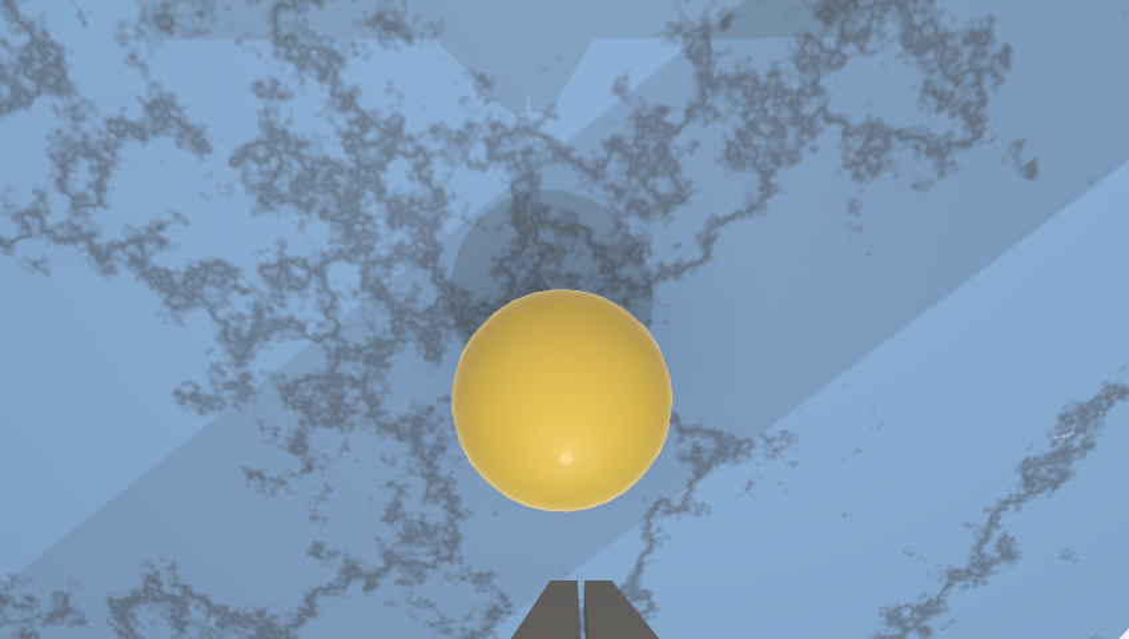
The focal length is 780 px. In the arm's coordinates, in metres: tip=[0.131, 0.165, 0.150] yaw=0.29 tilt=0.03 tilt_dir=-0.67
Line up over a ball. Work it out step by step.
Ball: pixel (562, 400)
Going straight down, the gripper lands at: (568, 423)
Gap right in the picture ≈ -0.001 m
Gap up in the picture ≈ 0.004 m
Picture right, in the arm's axes = (cos(yaw), sin(yaw)) = (cos(0.29), sin(0.29)) = (0.958, 0.286)
Picture up, in the arm's axes = (-sin(yaw), cos(yaw)) = (-0.286, 0.958)
Move = gap right × picture right + gap up × picture up = -0.001 × (0.958, 0.286) + 0.004 × (-0.286, 0.958) = (-0.002, 0.004) m
Goal = tip + move = (0.131, 0.165) + (-0.002, 0.004) = (0.129, 0.169) m
Length of the move = √((-0.002)² + 0.004²) = 0.004 m
Lined up already (within 0.02 m)? 0.004 < 0.02, so yes
